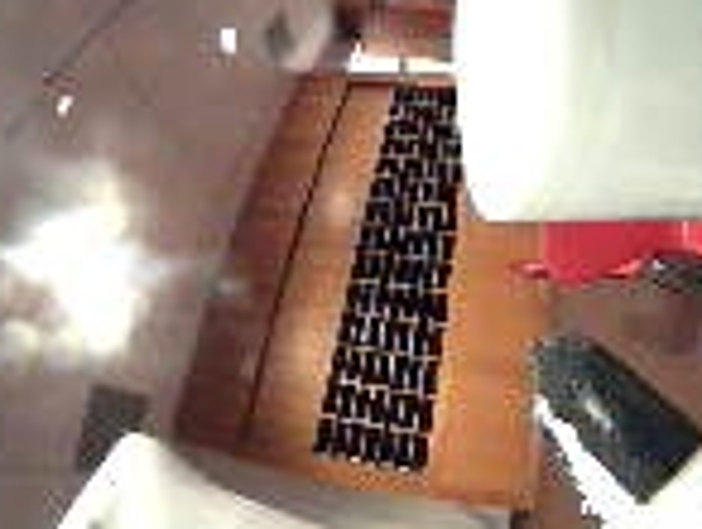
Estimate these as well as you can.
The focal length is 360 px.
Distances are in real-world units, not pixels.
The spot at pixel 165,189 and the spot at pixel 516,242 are 2.86 m apart.
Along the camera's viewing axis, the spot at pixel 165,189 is 2.63 m out.
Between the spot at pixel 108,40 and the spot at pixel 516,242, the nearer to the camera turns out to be the spot at pixel 108,40.
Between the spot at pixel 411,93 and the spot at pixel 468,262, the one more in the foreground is the spot at pixel 468,262.
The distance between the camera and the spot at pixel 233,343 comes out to 3.03 m.
